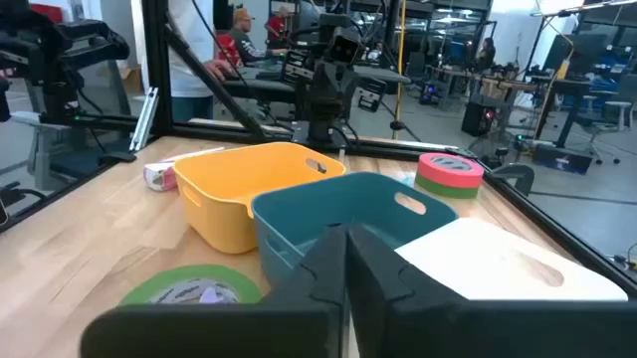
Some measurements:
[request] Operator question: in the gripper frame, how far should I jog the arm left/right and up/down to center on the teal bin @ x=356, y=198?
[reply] right: 4.5 cm / down: 12.1 cm
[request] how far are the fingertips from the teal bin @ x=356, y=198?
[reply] approx. 33.3 cm
